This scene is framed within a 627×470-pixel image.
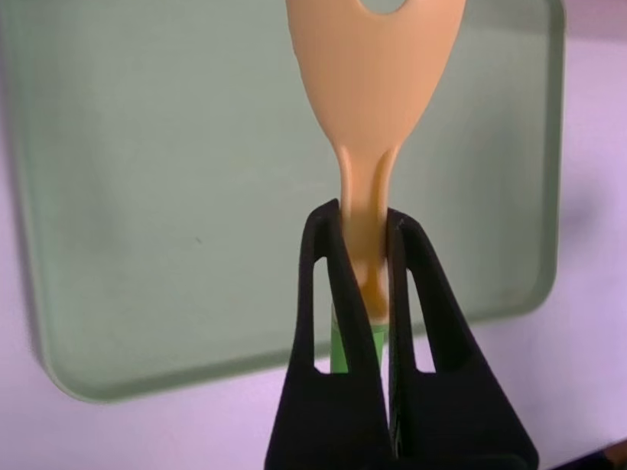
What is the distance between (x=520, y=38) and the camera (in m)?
0.383

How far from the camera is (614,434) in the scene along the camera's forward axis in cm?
48.3

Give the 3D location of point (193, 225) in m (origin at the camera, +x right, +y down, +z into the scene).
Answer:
(-0.072, -0.005, 0.300)

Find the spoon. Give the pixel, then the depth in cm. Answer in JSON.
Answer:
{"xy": [374, 76], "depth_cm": 11.1}

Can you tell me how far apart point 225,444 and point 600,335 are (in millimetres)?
360

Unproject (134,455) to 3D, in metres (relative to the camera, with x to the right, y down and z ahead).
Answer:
(-0.109, 0.135, 0.301)

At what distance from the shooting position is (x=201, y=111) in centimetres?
29.4

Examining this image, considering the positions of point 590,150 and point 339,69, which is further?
point 590,150

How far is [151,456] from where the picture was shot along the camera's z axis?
0.306 m

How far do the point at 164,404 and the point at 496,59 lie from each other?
0.342 metres

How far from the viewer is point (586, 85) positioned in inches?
16.48

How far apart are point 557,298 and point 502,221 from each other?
0.324ft

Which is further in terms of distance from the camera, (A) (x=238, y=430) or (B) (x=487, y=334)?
(B) (x=487, y=334)

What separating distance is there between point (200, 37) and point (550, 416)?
1.408 ft

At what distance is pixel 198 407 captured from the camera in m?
0.314

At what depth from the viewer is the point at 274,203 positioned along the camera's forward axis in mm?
318

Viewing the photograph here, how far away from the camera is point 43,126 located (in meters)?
0.263
